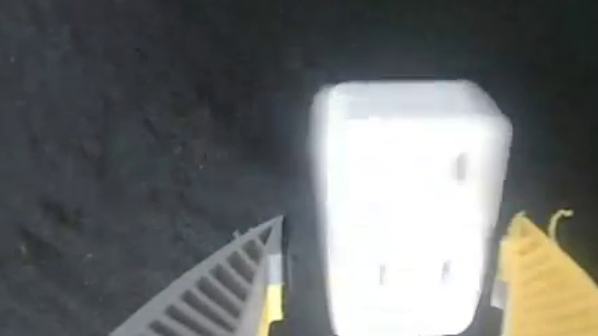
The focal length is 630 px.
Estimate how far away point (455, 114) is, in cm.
10.7
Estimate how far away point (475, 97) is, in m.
0.112
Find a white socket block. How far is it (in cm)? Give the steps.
Position in the image: (410, 154)
Opposite edges: (319, 215), (497, 215)
Size in pixels = 497 - 319 = 178 px
True size: about 3.3 cm
Depth = focal length * true size / size in pixels = 630 * 3.3 / 178 = 11.7 cm
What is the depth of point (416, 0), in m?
0.122
